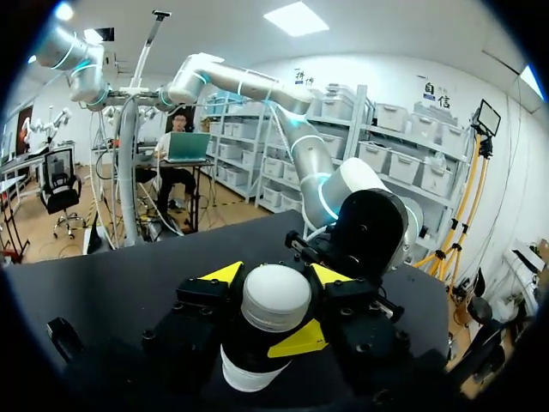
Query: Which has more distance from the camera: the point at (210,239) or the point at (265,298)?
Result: point at (210,239)
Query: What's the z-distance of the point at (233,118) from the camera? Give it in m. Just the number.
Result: 3.10
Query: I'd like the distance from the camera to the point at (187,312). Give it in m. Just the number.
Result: 0.06
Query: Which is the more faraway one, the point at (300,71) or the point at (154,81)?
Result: point at (154,81)
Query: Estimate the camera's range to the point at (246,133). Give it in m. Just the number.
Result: 2.72
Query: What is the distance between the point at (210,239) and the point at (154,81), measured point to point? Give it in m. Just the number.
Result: 5.45
